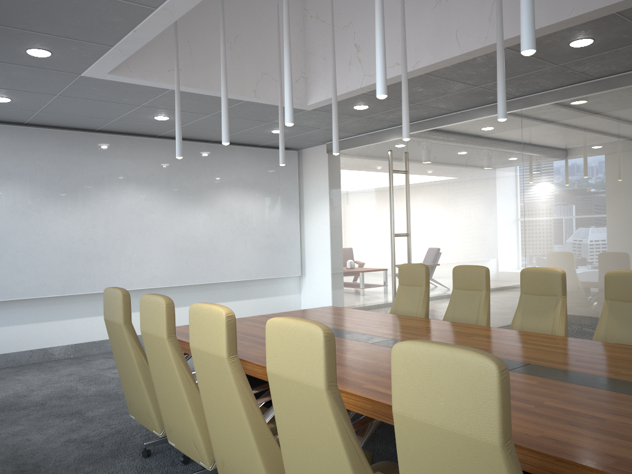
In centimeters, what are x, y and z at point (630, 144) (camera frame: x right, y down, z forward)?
(354, -104, 616)

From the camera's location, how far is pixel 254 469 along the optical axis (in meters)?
2.97

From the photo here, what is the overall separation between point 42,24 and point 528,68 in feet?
15.5

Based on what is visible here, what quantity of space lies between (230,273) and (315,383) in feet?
25.6

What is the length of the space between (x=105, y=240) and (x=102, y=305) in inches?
41.7

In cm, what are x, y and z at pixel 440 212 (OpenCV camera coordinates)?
(188, -37, 828)

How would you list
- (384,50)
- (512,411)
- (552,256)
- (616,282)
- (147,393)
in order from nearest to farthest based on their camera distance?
1. (512,411)
2. (384,50)
3. (147,393)
4. (616,282)
5. (552,256)

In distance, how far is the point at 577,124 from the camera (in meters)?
6.62

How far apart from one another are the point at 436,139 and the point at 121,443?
5.96 metres

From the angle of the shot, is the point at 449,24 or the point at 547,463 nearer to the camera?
the point at 547,463

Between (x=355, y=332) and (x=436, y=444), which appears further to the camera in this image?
(x=355, y=332)

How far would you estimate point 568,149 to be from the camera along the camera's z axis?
672 centimetres

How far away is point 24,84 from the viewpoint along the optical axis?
236 inches

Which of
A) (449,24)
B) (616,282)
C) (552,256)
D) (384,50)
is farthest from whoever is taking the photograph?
(552,256)

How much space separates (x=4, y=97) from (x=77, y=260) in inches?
106

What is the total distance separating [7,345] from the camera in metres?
7.87

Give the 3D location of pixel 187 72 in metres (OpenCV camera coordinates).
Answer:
(-1.46, -1.86, 6.20)

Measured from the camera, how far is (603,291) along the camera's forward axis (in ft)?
21.1

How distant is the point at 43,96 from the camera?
649 cm

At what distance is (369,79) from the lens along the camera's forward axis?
633 centimetres

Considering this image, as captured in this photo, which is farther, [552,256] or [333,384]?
[552,256]

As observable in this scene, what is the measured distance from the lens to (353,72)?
21.5ft

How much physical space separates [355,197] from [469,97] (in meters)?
3.15
